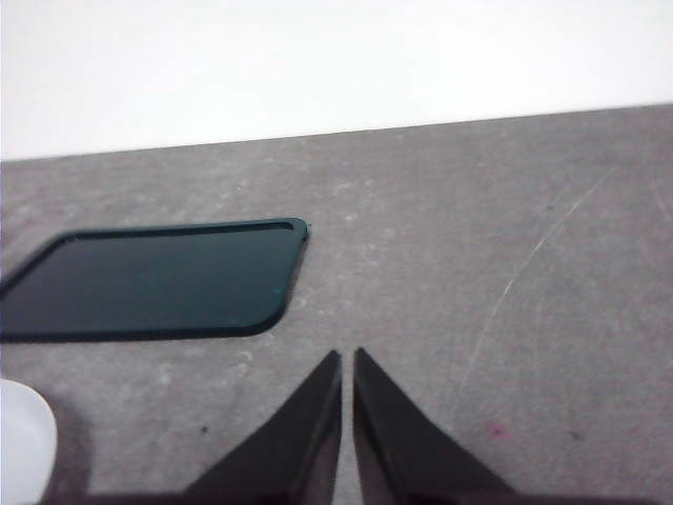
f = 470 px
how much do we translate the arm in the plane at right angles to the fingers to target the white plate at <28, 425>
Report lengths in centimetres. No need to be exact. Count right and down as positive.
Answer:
[-18, +12]
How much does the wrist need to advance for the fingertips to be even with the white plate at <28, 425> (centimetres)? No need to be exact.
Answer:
12
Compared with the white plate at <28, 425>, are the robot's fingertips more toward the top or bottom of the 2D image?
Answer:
top
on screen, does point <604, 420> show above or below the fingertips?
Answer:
below
